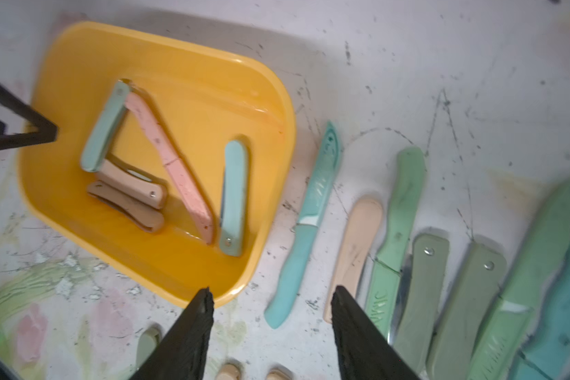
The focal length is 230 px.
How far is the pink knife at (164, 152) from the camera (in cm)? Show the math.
True size: about 16.5 cm
Edges: (130, 92), (212, 235)
Size in the image = sqrt((212 - 130)^2 + (235 - 92)^2) = 165 px
Distance = focal length * true size / size in the image = 230 * 16.5 / 165 = 23.0 cm
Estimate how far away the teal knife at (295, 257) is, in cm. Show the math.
True size: about 16.0 cm
Edges: (272, 327), (337, 135)
Size in the image = sqrt((337 - 272)^2 + (327 - 135)^2) = 203 px
Distance = focal length * true size / size in the image = 230 * 16.0 / 203 = 18.1 cm
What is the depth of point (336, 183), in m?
0.20
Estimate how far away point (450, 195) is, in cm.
17.3
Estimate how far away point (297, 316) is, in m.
0.20
